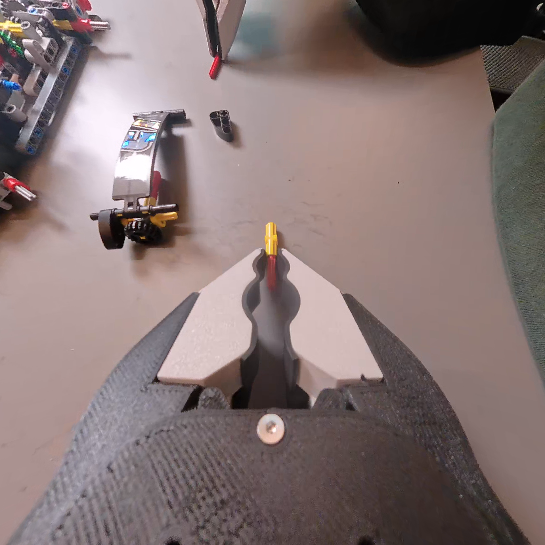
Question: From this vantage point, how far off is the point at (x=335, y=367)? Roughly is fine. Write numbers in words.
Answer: Seven centimetres.

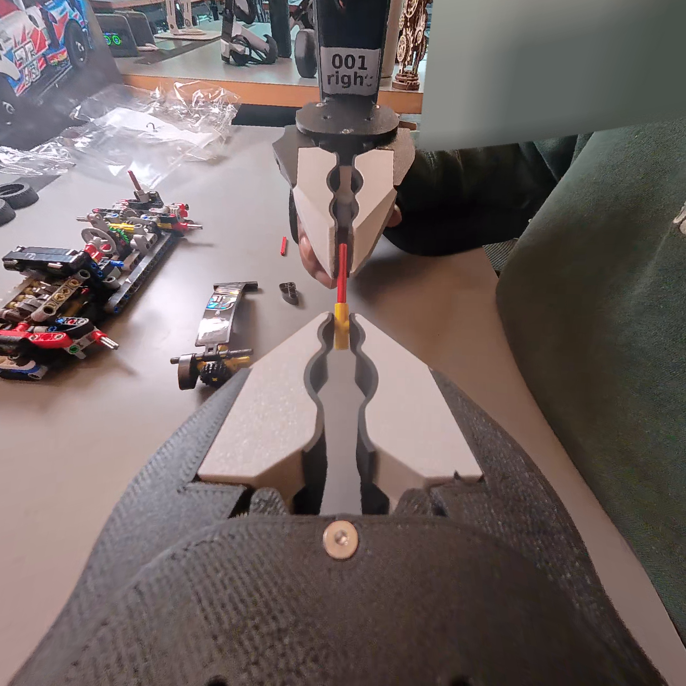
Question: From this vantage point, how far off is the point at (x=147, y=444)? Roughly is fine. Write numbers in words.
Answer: Eighteen centimetres.

